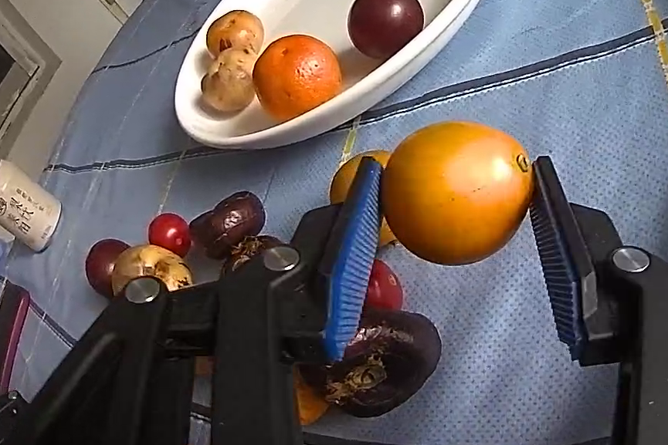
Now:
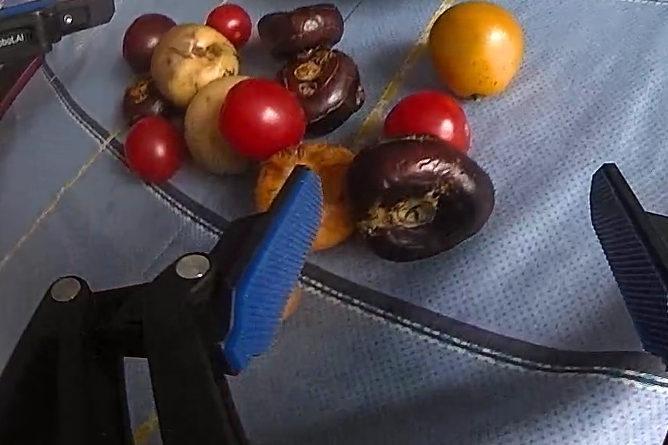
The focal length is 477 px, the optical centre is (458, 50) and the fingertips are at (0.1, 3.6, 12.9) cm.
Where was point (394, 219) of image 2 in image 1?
[353, 386]
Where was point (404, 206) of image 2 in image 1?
[355, 374]
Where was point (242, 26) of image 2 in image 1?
[181, 232]
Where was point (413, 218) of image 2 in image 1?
[370, 380]
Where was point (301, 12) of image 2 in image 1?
[221, 209]
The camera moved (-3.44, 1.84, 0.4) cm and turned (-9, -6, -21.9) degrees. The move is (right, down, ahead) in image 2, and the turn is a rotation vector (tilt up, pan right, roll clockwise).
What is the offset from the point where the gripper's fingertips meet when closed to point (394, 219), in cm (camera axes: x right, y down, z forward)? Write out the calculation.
Match in image 1: (353, 386)
Lens distortion: too large to triangulate
Depth: about 13.4 cm
Right of the camera: about -1.9 cm
Down from the camera: about 5.0 cm
Offset = (right, down, depth) - fingertips = (-1.9, 5.0, 13.4) - (0.1, 3.6, 12.9) = (-2.0, 1.4, 0.5) cm
Is that point where the fingertips would close? maybe
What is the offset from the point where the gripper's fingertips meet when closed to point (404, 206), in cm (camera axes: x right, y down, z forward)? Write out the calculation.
Match in image 1: (355, 374)
Lens distortion: too large to triangulate
Depth: about 13.3 cm
Right of the camera: about -1.6 cm
Down from the camera: about 4.5 cm
Offset = (right, down, depth) - fingertips = (-1.6, 4.5, 13.3) - (0.1, 3.6, 12.9) = (-1.7, 0.9, 0.4) cm
Is that point where the fingertips would close? yes
